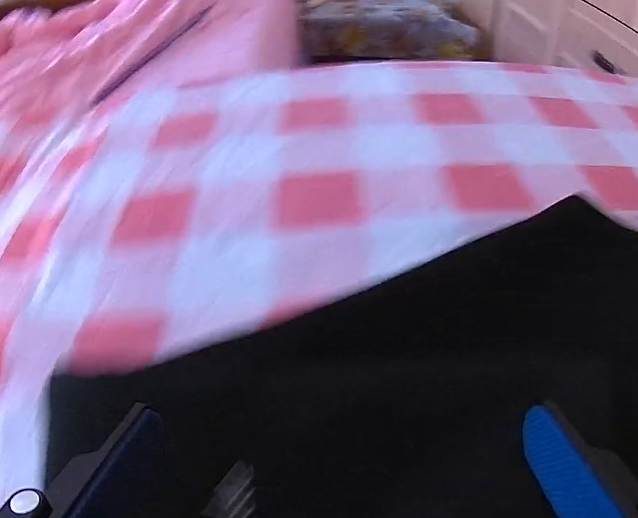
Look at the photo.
How far is the point at (x=260, y=106) beyond the point at (x=462, y=352) as seen from the camera? Answer: The gap is 7.3 inches.
how far apart the point at (x=140, y=235) and the point at (x=462, y=352) Answer: ~8.1 inches
Where along the depth axis is the point at (x=140, y=235), counting from the camera? Answer: The point at (x=140, y=235) sits about 10.6 inches away.
closest to cam between the point at (x=68, y=193) and the point at (x=610, y=229)? Answer: The point at (x=610, y=229) is closest.
Depth reading at the point at (x=543, y=2)? Answer: I'd estimate 34.3 inches.
What's the range from the camera to the point at (x=625, y=357)? Answer: The depth is 6.7 inches.
